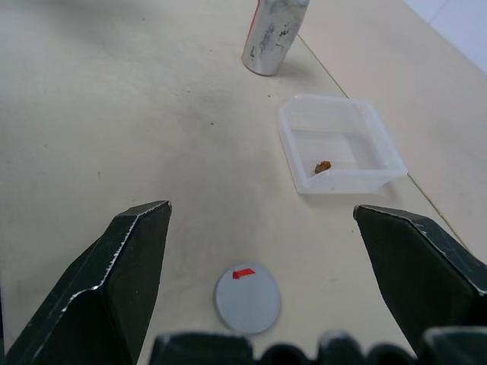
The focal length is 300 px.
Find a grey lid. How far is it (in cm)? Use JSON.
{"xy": [247, 296], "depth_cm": 21.8}
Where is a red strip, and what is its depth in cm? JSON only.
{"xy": [247, 271], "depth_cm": 22.9}
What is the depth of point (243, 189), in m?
0.27
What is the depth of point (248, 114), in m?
0.33
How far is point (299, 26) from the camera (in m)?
0.36
